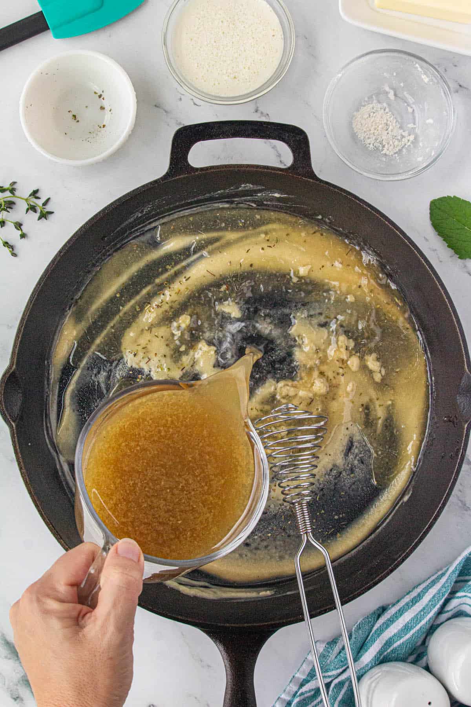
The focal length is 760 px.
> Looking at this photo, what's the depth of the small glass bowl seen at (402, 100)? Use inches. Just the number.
21.7
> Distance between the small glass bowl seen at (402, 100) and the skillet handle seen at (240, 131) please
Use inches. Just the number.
5.2
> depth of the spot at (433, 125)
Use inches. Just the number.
21.6
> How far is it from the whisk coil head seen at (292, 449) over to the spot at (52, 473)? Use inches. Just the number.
6.4
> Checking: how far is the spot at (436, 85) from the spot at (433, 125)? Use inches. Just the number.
1.1
